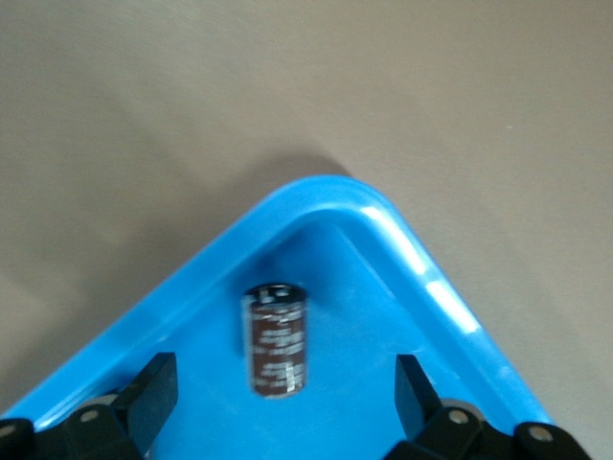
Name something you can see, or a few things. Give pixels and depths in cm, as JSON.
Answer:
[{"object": "tray", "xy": [327, 197], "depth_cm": 14.6}, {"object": "capacitor", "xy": [276, 339], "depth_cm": 15.5}]

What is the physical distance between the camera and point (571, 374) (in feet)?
0.718

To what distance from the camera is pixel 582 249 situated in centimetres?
19.9

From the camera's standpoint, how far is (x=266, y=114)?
167 millimetres

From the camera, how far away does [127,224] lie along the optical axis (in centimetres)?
17.3

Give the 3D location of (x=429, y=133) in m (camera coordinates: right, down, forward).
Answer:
(0.057, -0.048, 0.176)

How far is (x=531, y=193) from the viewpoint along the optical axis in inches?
7.40

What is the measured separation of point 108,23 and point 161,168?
61 millimetres

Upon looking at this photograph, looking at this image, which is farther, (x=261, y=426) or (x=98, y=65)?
(x=261, y=426)

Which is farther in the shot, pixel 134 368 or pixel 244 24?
pixel 134 368

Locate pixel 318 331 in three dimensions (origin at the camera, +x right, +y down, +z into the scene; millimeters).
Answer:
(5, 50, 193)

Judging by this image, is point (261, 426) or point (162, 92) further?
point (261, 426)

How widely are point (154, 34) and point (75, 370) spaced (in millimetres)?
145

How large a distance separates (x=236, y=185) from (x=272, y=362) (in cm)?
8.1

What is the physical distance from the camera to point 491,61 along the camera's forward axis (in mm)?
170

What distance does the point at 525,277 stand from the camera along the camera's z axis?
0.200 meters

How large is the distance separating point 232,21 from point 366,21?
5.8 centimetres

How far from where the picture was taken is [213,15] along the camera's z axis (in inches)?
6.10
